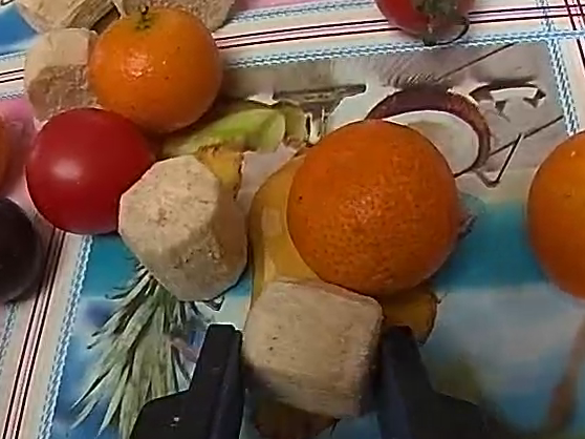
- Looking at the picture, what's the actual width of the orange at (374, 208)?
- About 3.5 cm, judging by the image.
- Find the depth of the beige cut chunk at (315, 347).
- Around 11.2 cm.
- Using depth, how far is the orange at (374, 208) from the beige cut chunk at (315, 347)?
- It's about 2.8 cm.
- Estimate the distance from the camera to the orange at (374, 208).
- That's 11.9 cm.
